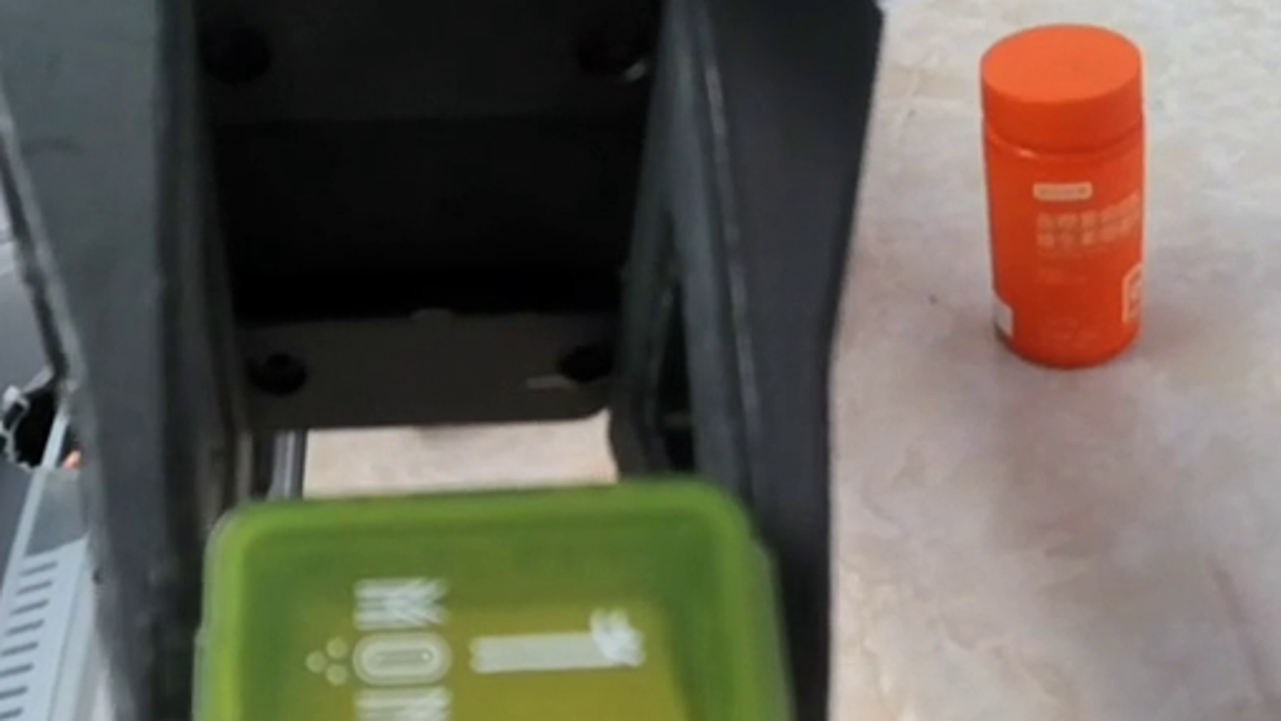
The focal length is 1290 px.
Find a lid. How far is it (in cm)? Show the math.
Pixel: (465, 684)
Endpoints: (199, 694), (783, 670)
Size in the image = sqrt((783 - 199)^2 + (694 - 670)^2) = 584 px
True size: about 4.0 cm
Distance = focal length * true size / size in the image = 1290 * 4.0 / 584 = 8.8 cm
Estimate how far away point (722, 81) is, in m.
0.115
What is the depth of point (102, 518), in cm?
9.7
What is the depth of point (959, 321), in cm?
45.9
